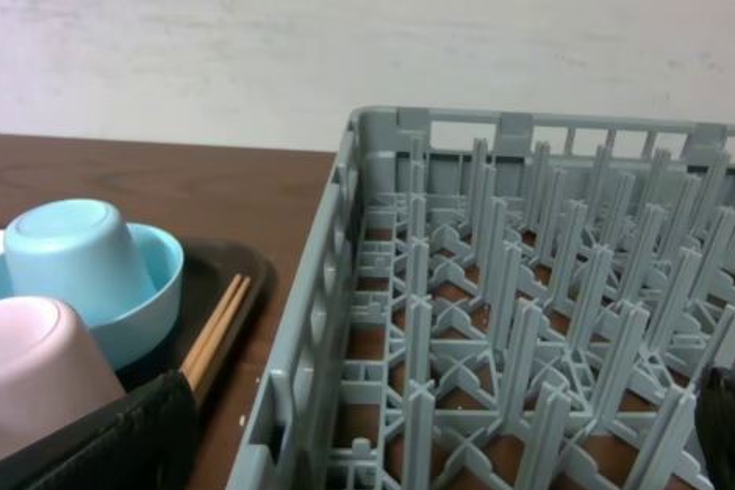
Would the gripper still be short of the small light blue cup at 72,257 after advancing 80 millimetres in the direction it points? Yes.
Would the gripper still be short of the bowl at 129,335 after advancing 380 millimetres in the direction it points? No.
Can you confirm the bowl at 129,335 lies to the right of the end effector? No.
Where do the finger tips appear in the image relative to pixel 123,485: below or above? Above.
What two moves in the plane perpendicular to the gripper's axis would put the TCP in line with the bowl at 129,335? Left by 174 millimetres; down by 102 millimetres.
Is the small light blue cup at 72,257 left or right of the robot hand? Left.
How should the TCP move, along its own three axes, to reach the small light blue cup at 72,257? Left by 193 millimetres; down by 53 millimetres; forward by 163 millimetres.
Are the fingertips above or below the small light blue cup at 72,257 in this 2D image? Below.
